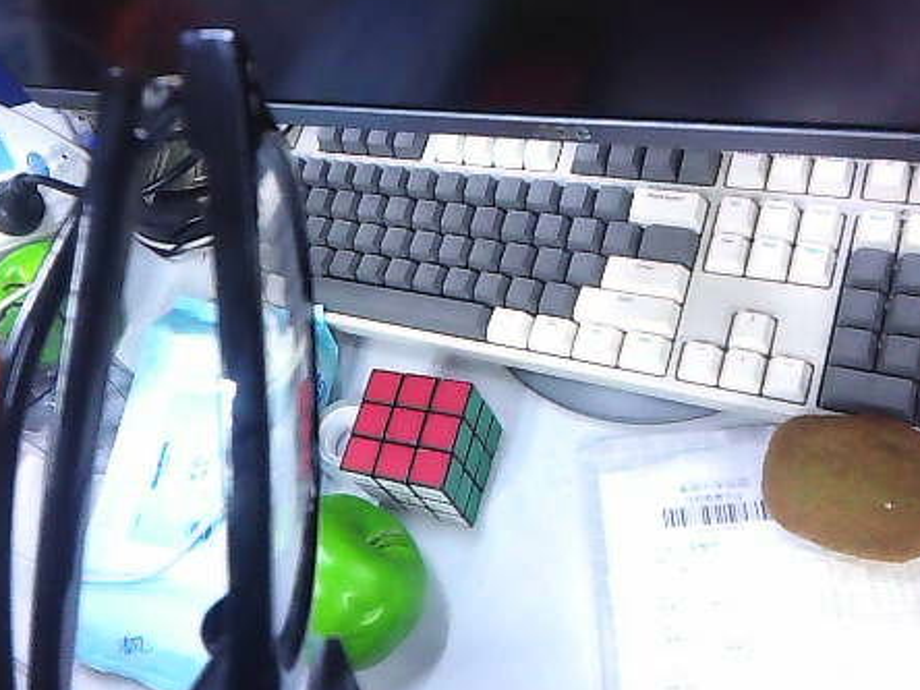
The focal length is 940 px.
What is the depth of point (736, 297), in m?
0.46
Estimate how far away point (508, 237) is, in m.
0.52
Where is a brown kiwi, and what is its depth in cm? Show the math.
Position in the image: (858, 487)
Edges: (858, 413), (858, 558)
Size in the image = 558 - 413 = 145 px
True size ≈ 5.8 cm
Distance from the camera = focal length × true size / size in the image = 940 × 5.8 / 145 = 37.6 cm
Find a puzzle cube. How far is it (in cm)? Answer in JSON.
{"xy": [419, 446], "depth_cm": 46.2}
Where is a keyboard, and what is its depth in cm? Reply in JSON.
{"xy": [668, 268], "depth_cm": 47.1}
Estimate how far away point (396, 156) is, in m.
0.57
